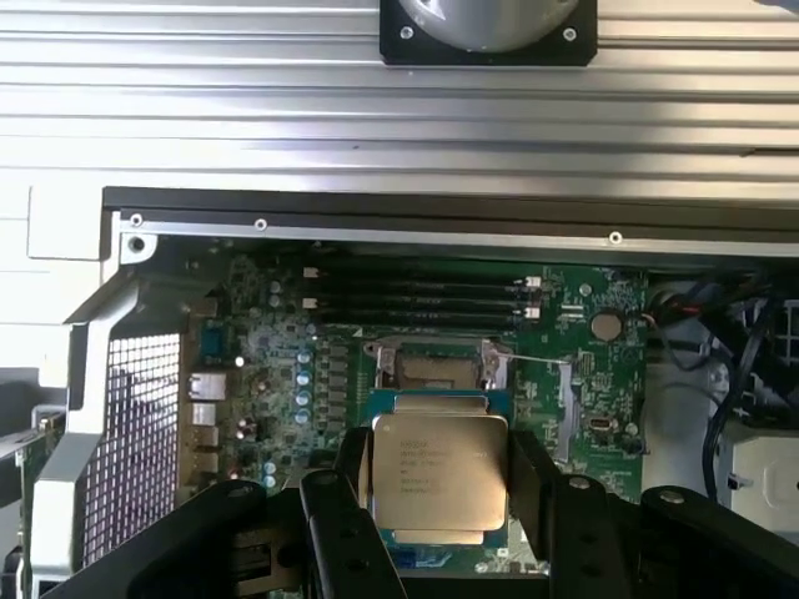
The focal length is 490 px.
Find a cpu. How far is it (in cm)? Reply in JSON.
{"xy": [440, 479], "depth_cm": 13.4}
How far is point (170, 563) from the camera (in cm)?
7.6
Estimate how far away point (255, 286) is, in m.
0.345
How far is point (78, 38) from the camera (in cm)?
38.3
